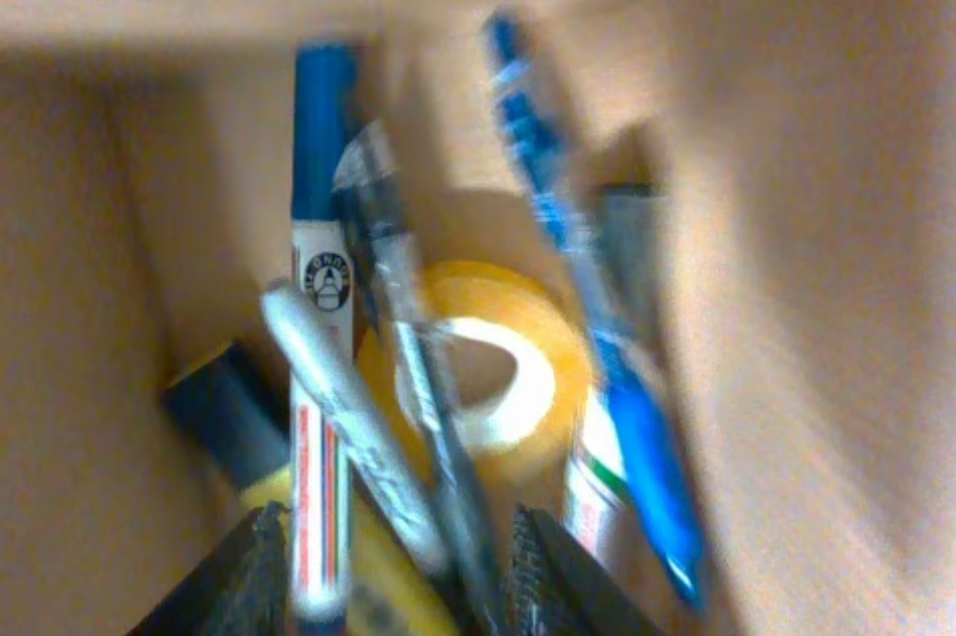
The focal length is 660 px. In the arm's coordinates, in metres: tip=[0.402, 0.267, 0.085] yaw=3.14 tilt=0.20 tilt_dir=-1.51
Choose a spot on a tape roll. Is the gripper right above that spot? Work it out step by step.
Tape roll: pixel (496, 310)
Where the gripper would land: (407, 387)
Error right in the image ≈ 0.022 m
Error up in the image ≈ 0.016 m
Image right, in the arm's axes = (cos(yaw), sin(yaw)) = (cos(3.14), sin(3.14)) = (-1.000, 0.002)
Image up, in the arm's axes = (-sin(yaw), cos(yaw)) = (-0.002, -1.000)
Move = error right × image right + error up × image up = 0.022 × (-1.000, 0.002) + 0.016 × (-0.002, -1.000) = (-0.022, -0.016) m
Goal = tip + move = (0.402, 0.267) + (-0.022, -0.016) = (0.380, 0.251) m
Distance to move = √((-0.022)² + (-0.016)²) = 0.027 m
Lined up (within 0.02 m)? 0.027 ≥ 0.02, so no
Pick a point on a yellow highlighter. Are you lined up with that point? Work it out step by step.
Yellow highlighter: pixel (222, 405)
Where the gripper would land: (407, 387)
Error right in the image ≈ -0.046 m
Error up in the image ≈ -0.008 m
Image right, in the arm's axes = (cos(yaw), sin(yaw)) = (cos(3.14), sin(3.14)) = (-1.000, 0.002)
Image up, in the arm's axes = (-sin(yaw), cos(yaw)) = (-0.002, -1.000)
Move = error right × image right + error up × image up = -0.046 × (-1.000, 0.002) + (-0.008) × (-0.002, -1.000) = (0.046, 0.008) m
Goal = tip + move = (0.402, 0.267) + (0.046, 0.008) = (0.448, 0.275) m
Distance to move = √(0.046² + 0.008²) = 0.047 m
Lined up (within 0.02 m)? 0.047 ≥ 0.02, so no
